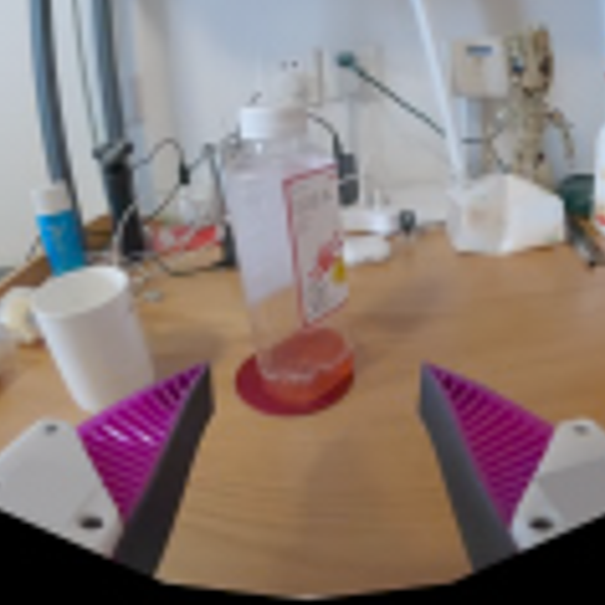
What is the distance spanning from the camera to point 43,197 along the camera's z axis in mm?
425

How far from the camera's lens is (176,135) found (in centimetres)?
65.7

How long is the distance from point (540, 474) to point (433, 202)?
55.1 centimetres

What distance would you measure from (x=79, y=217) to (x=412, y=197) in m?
0.459

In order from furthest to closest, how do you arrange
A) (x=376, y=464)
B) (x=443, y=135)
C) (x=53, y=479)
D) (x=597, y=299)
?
(x=443, y=135)
(x=597, y=299)
(x=376, y=464)
(x=53, y=479)

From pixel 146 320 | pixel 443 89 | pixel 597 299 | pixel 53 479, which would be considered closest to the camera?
pixel 53 479

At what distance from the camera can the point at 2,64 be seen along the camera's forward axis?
0.622 meters

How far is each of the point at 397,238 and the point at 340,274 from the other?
0.279 metres

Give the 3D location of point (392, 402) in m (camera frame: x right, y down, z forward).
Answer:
(0.060, 0.070, 0.298)

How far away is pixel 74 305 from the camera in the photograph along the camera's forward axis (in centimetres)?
31.9

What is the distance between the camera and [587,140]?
60.2 centimetres

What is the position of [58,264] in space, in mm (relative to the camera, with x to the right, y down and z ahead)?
(-278, -30, 460)

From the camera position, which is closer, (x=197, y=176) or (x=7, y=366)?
(x=7, y=366)

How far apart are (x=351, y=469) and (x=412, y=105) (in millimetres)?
538

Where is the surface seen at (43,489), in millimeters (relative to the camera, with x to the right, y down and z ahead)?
(-55, 45, 79)

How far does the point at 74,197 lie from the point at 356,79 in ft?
1.398

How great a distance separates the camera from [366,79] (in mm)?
535

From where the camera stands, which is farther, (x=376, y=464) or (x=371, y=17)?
(x=371, y=17)

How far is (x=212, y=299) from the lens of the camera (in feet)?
1.484

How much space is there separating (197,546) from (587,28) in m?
0.811

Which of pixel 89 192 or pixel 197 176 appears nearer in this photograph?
pixel 197 176

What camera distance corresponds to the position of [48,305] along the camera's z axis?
0.295m

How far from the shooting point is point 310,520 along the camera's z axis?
8.69 inches
